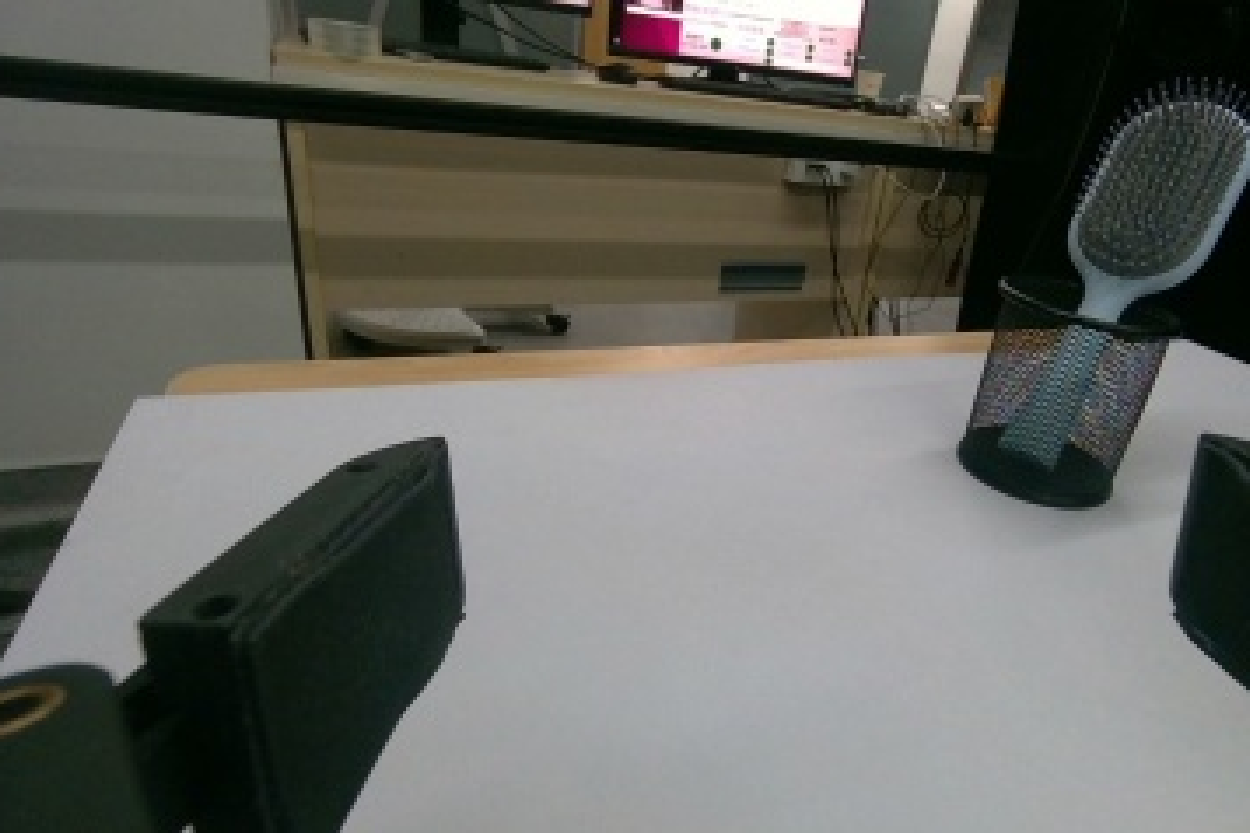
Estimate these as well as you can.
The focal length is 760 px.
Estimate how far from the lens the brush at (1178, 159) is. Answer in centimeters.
Roughly 38.3 cm from the viewpoint.

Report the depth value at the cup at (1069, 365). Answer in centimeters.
36.4 cm or so.

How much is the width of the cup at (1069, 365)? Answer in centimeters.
The cup at (1069, 365): about 7.7 cm.

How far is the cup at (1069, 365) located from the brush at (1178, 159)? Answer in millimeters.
Approximately 126 mm.

